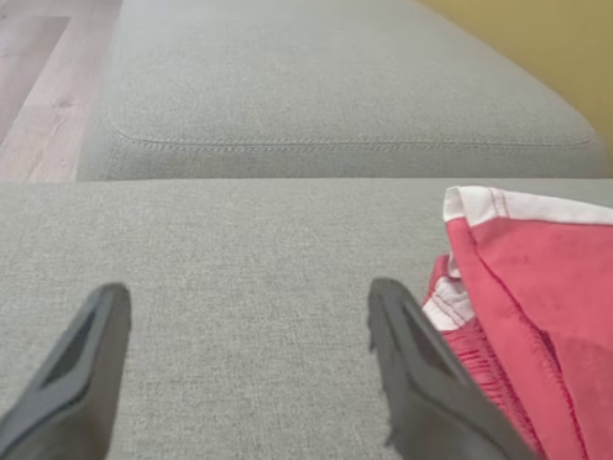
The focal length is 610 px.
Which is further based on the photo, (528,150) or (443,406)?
(528,150)

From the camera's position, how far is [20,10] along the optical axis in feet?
7.361

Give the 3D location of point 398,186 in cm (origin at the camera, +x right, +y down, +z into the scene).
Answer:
(6.5, -3.1, 44.2)

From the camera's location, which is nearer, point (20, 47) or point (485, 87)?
point (485, 87)

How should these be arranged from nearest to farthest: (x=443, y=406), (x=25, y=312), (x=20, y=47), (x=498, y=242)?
(x=443, y=406) < (x=498, y=242) < (x=25, y=312) < (x=20, y=47)

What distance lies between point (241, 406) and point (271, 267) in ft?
0.320

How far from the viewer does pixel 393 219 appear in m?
0.383

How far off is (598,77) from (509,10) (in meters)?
0.241

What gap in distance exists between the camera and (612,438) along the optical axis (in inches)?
7.29

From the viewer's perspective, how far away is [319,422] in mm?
234

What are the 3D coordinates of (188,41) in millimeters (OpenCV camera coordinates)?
(-145, -232, 736)

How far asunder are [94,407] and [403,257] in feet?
0.888

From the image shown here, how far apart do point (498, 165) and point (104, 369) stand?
1.950 feet

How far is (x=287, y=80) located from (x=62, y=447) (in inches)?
23.80

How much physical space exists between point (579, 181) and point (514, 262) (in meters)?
0.290

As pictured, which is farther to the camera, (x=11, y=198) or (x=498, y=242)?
(x=11, y=198)

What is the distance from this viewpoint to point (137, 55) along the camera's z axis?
71.9 centimetres

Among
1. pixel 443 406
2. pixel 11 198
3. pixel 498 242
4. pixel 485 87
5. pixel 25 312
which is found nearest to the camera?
pixel 443 406

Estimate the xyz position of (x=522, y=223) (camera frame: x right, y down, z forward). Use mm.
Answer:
(85, -3, 249)

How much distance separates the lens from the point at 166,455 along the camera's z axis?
21.4 centimetres

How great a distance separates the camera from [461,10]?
3.607 feet

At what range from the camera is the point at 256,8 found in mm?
883

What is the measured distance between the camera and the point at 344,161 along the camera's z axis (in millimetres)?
595
